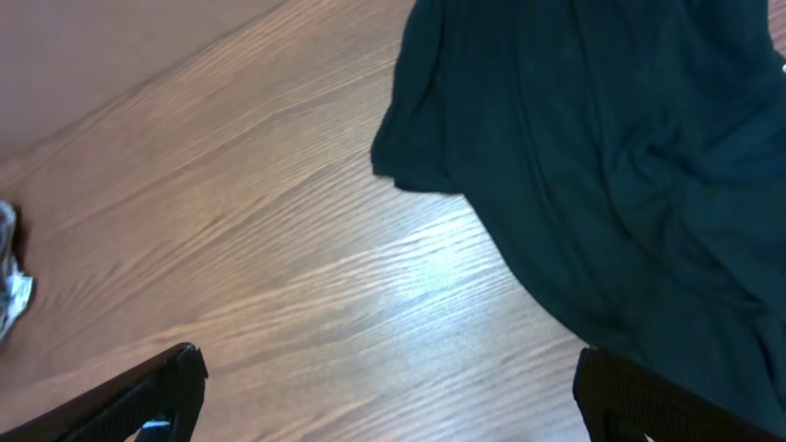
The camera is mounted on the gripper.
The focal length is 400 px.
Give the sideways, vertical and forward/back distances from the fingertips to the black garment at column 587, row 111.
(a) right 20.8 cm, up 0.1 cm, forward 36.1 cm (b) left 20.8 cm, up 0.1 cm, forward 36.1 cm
a
